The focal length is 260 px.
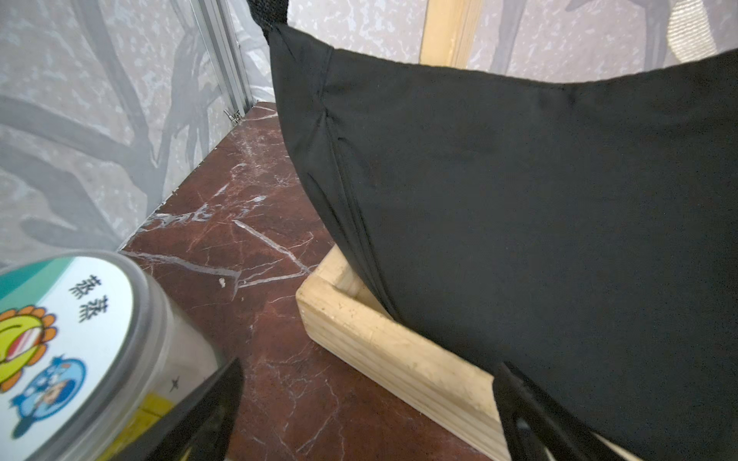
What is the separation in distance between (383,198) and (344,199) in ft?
0.071

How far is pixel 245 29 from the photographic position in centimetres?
36.7

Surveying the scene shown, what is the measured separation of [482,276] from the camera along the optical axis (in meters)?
0.135

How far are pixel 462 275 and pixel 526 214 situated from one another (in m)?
0.042

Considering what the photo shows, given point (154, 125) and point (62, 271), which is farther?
point (154, 125)

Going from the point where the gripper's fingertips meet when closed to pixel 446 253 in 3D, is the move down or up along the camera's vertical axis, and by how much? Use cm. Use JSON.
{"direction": "up", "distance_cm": 3.8}

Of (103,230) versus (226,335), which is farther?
(103,230)

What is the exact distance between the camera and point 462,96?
0.449 ft

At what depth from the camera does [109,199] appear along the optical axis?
0.261m

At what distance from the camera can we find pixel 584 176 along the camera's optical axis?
120 mm

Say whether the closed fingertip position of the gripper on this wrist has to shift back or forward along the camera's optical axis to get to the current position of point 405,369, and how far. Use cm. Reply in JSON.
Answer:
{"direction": "forward", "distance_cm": 2.9}

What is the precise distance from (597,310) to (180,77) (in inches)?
17.96

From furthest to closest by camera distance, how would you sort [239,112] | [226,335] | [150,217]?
[239,112], [150,217], [226,335]

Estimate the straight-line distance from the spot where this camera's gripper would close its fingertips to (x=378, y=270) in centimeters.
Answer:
5.9

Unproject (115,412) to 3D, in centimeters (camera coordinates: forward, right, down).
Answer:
(8.2, -8.0, 5.4)

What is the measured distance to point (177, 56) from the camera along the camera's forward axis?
1.049 feet

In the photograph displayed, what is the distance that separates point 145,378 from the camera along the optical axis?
0.298ft

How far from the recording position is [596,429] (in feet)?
0.363

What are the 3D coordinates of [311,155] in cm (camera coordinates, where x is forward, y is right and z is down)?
(14.2, -3.1, -3.8)

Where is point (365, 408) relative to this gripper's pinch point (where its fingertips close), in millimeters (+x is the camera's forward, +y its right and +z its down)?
(54, -1, 47)

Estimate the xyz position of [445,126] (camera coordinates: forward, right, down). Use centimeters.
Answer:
(14.0, 4.2, -5.2)

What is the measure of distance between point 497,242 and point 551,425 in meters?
0.081

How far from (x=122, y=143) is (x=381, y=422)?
0.344 m

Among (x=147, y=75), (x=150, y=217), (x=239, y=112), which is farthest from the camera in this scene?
(x=239, y=112)

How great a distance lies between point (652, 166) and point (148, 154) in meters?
0.421

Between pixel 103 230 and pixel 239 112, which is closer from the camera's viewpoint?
pixel 103 230

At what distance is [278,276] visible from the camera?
0.660 feet
